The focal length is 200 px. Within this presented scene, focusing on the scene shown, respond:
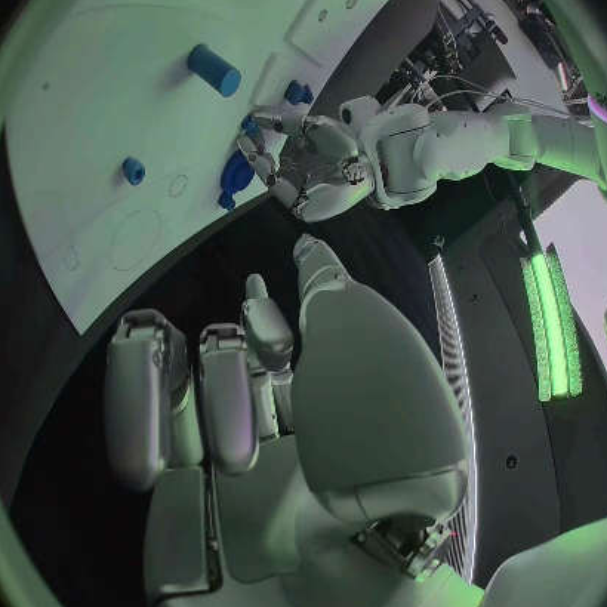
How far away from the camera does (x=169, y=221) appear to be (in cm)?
20.2

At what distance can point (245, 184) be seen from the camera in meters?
0.264

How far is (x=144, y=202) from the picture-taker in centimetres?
14.6

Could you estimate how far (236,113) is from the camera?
0.173 meters

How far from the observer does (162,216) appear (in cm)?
18.5

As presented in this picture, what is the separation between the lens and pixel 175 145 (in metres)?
0.136

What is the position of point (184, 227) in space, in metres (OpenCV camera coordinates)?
(-0.160, -0.083, 0.237)

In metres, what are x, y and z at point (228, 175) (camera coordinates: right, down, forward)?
(-0.098, -0.134, 0.233)

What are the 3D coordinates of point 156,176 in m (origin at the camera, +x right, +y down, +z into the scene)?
(-0.133, -0.093, 0.140)

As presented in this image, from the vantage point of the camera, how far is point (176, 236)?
0.770 ft

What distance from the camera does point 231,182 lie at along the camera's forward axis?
24.6cm

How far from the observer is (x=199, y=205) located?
9.29 inches
